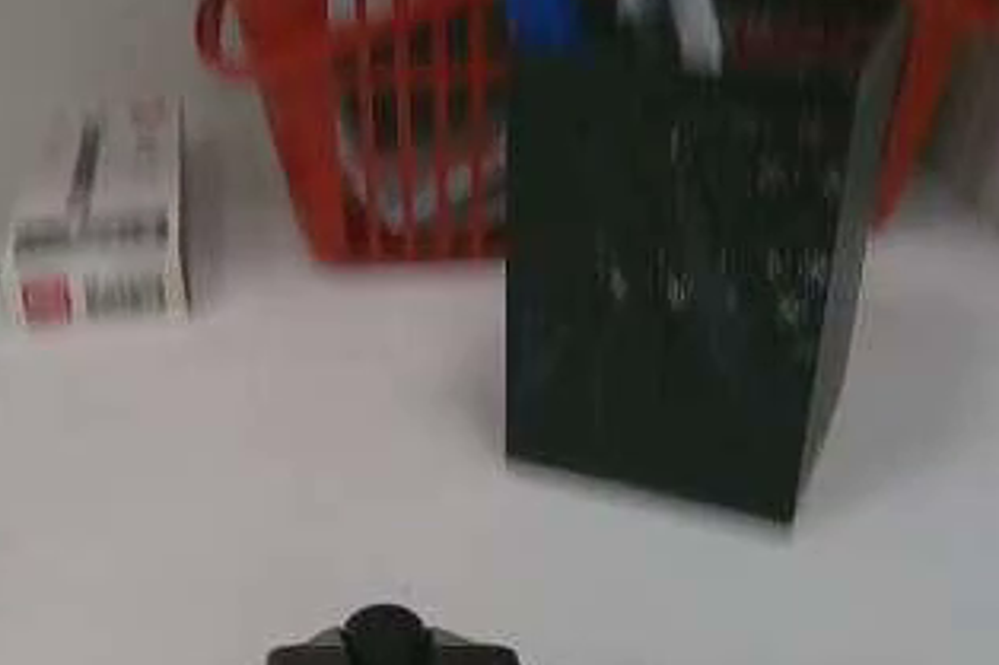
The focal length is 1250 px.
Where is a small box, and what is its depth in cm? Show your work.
Location: (97, 208)
Edge pixels: (9, 218), (184, 208)
Span in the image = sqrt((184 - 9)^2 + (218 - 208)^2) = 175 px
True span ≈ 5.9 cm
Distance = focal length * true span / span in the image = 1250 * 5.9 / 175 = 42.1 cm
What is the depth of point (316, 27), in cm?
35.6
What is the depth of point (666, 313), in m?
0.274
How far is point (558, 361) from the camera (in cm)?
29.3
